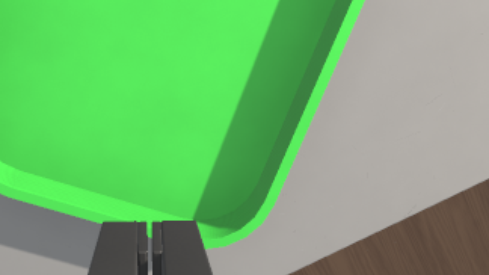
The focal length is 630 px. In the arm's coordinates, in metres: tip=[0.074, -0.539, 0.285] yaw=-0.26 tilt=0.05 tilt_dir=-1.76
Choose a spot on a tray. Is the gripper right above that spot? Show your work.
Tray: pixel (162, 37)
Going straight down, the gripper lands at: (146, 41)
Error right in the image ~ 0.011 m
Error up in the image ~ 0.002 m
Image right, in the arm's axes = (cos(yaw), sin(yaw)) = (cos(-0.26), sin(-0.26)) = (0.966, -0.257)
Image up, in the arm's axes = (-sin(yaw), cos(yaw)) = (0.257, 0.966)
Move = error right * image right + error up * image up = 0.011 * (0.966, -0.257) + 0.002 * (0.257, 0.966) = (0.011, -0.001) m
Target = tip + move = (0.074, -0.539) + (0.011, -0.001) = (0.085, -0.540) m
Length of the move = sqrt(0.011**2 + (-0.001)**2) = 0.011 m
Lined up (within 0.02 m)? 0.011 < 0.02, so yes
